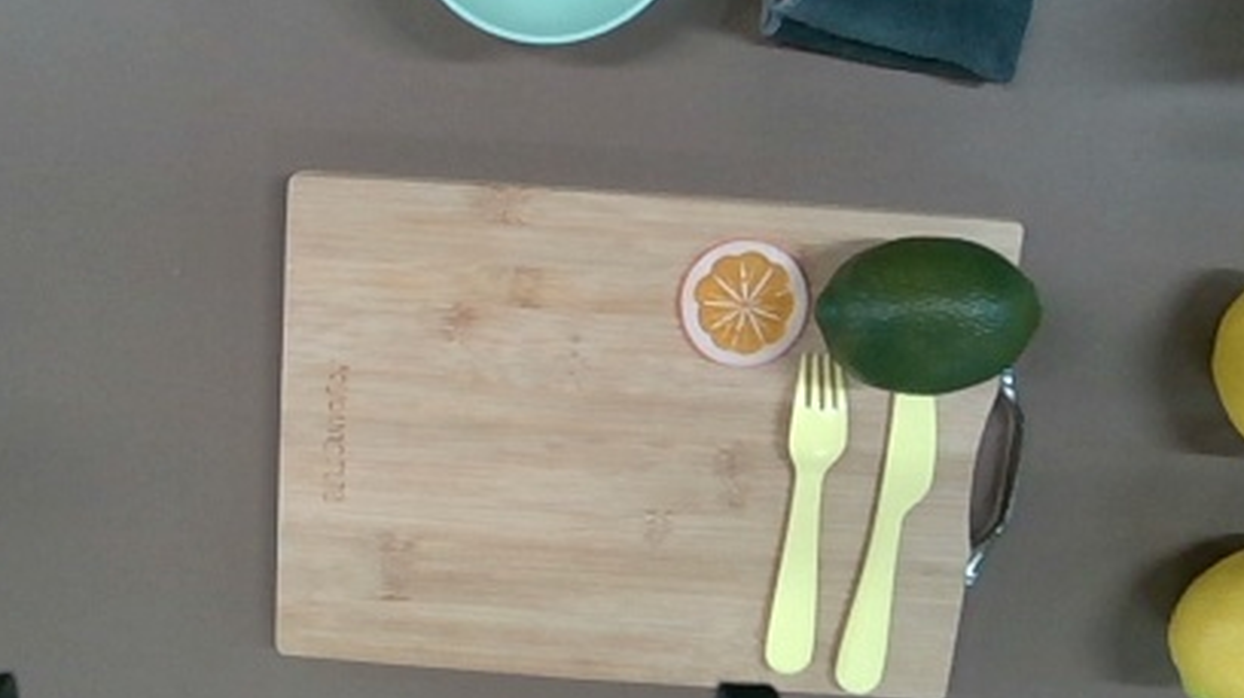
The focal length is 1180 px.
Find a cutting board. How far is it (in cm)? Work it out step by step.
Position in the image: (632, 431)
Edges: (623, 678), (655, 197)
Size in the image = sqrt((655 - 623)^2 + (678 - 197)^2) = 482 px
True size ≈ 23.6 cm
Depth = focal length * true size / size in the image = 1180 * 23.6 / 482 = 57.8 cm
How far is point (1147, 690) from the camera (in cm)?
57.5
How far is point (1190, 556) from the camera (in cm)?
56.1
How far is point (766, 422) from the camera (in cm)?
54.4
